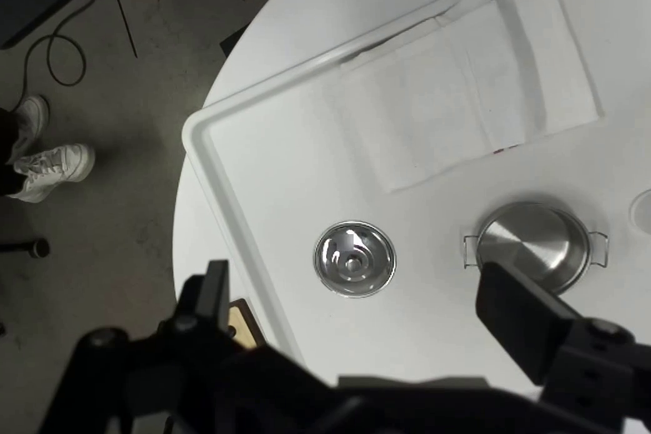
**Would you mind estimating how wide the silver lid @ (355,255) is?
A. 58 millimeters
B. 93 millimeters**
B

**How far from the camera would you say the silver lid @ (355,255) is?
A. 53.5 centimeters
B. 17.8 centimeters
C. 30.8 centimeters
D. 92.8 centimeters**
A

